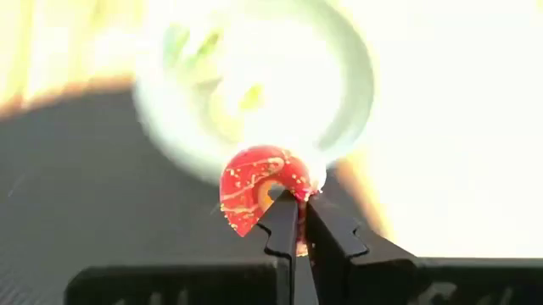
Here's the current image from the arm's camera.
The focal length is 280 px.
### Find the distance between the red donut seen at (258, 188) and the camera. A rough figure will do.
4 inches

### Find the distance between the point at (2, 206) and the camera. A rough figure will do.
7 inches

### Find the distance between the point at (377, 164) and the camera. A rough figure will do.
8 inches

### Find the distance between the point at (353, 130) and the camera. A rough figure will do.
8 inches

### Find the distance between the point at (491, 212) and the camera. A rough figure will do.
8 inches

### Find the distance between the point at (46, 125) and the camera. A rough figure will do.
8 inches

